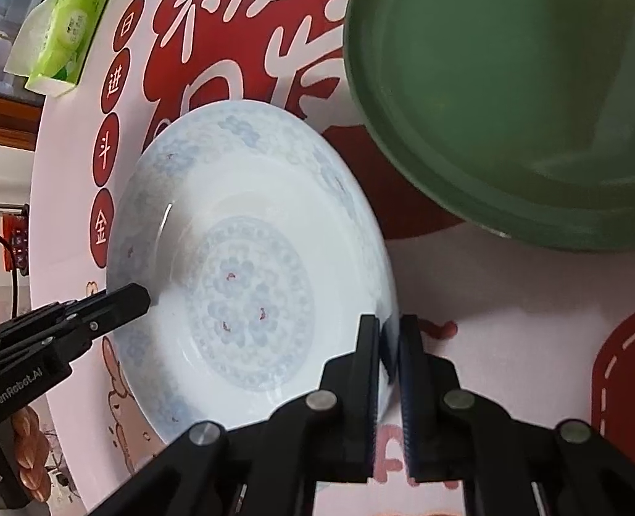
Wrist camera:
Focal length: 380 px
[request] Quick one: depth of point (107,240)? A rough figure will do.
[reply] 28 cm
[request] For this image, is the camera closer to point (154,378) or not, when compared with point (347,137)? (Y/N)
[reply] N
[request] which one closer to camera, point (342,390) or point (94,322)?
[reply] point (342,390)
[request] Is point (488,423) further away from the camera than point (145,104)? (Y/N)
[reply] N
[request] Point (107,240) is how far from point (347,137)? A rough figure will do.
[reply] 23 cm
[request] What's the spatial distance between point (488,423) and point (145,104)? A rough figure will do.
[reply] 29 cm
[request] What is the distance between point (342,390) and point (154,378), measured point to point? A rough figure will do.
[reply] 15 cm
